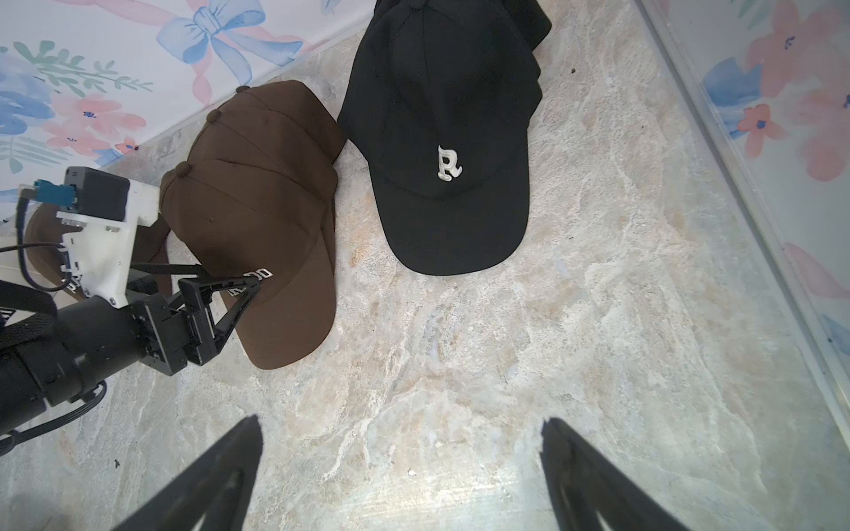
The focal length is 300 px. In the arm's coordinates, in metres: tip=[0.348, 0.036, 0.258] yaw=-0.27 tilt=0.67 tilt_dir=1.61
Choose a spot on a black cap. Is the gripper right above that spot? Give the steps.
Black cap: at (444, 89)
Spot straight below the gripper: (460, 353)
Gap right in the picture ~ 0.000 m
Gap up in the picture ~ 0.209 m
Picture right, in the arm's axes = (cos(yaw), sin(yaw)) = (cos(-0.27), sin(-0.27)) = (0.964, -0.267)
Picture up, in the arm's axes = (-sin(yaw), cos(yaw)) = (0.267, 0.964)
Move = gap right * picture right + gap up * picture up = 0.000 * (0.964, -0.267) + 0.209 * (0.267, 0.964) = (0.056, 0.201) m
Goal = tip + move = (0.348, 0.036) + (0.056, 0.201) = (0.404, 0.237) m
Distance to move = sqrt(0.056**2 + 0.201**2) = 0.209 m
Lined up (within 0.02 m)? 0.209 >= 0.02, so no
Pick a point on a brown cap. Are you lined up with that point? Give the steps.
Brown cap: at (246, 200)
Spot straight below the gripper: (460, 353)
Gap right in the picture ~ -0.191 m
Gap up in the picture ~ 0.140 m
Picture right, in the arm's axes = (cos(yaw), sin(yaw)) = (cos(-0.27), sin(-0.27)) = (0.964, -0.267)
Picture up, in the arm's axes = (-sin(yaw), cos(yaw)) = (0.267, 0.964)
Move = gap right * picture right + gap up * picture up = -0.191 * (0.964, -0.267) + 0.140 * (0.267, 0.964) = (-0.147, 0.186) m
Goal = tip + move = (0.348, 0.036) + (-0.147, 0.186) = (0.201, 0.222) m
Distance to move = sqrt((-0.147)**2 + 0.186**2) = 0.237 m
Lined up (within 0.02 m)? 0.237 >= 0.02, so no
